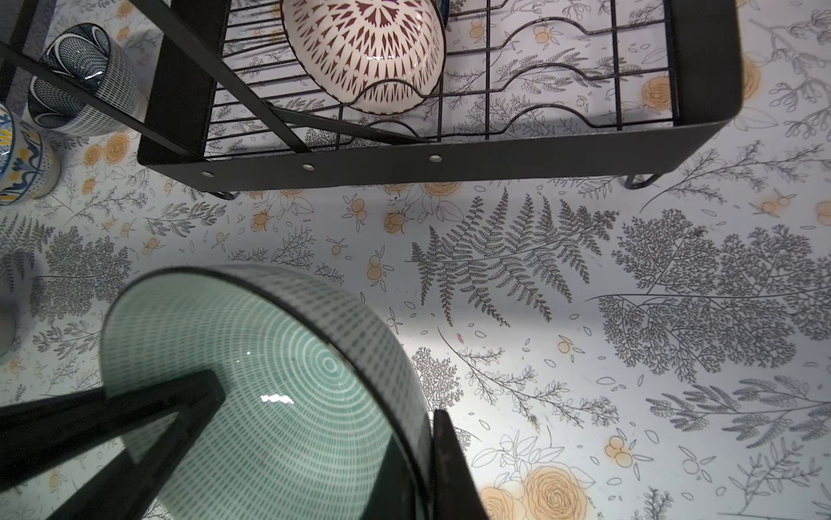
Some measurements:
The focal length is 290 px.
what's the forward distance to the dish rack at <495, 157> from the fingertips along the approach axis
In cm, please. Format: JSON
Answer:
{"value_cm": 12.9}
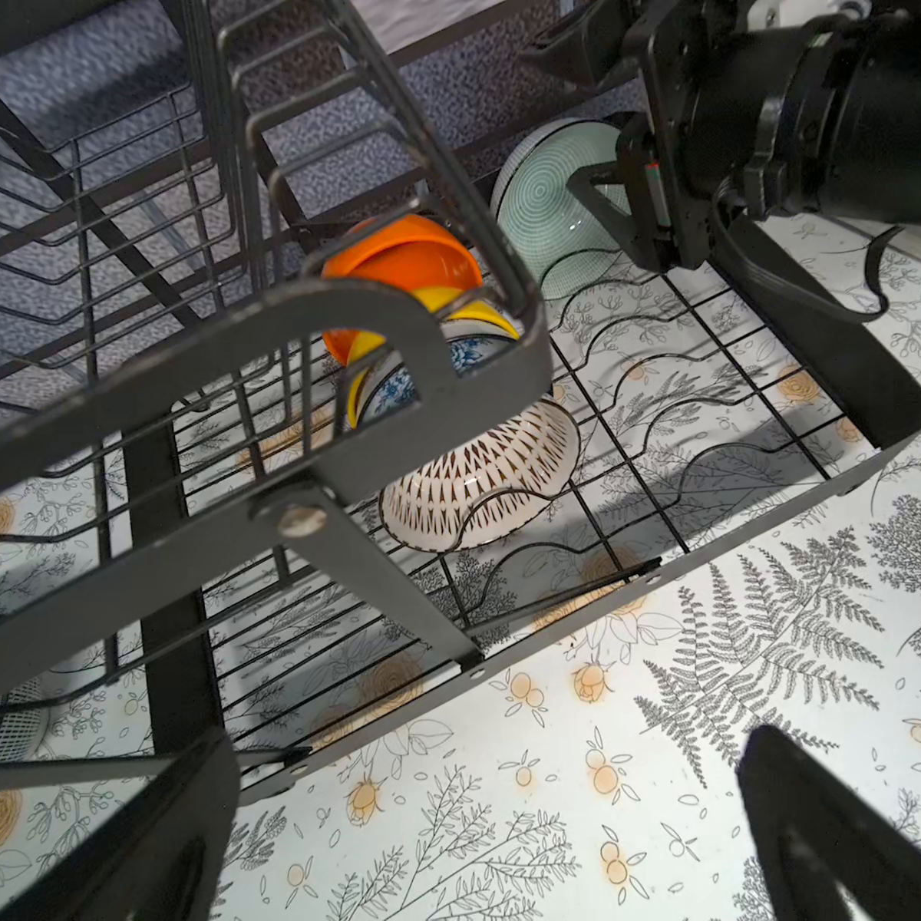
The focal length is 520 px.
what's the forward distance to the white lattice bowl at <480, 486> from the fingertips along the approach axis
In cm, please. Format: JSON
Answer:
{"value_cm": 21.8}
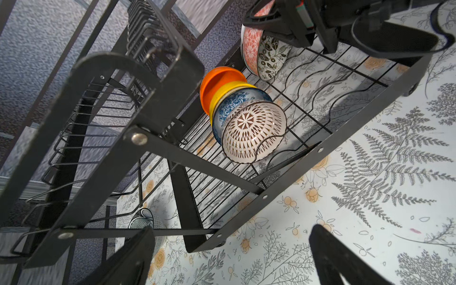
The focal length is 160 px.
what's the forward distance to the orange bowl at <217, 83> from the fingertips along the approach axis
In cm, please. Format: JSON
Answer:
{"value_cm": 26.4}
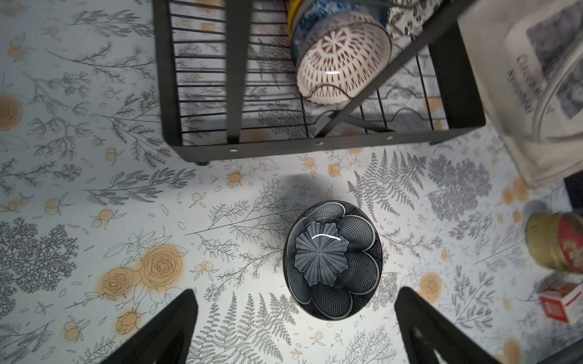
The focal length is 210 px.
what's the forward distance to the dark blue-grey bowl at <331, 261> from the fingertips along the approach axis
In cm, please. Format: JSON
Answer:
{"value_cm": 12.5}
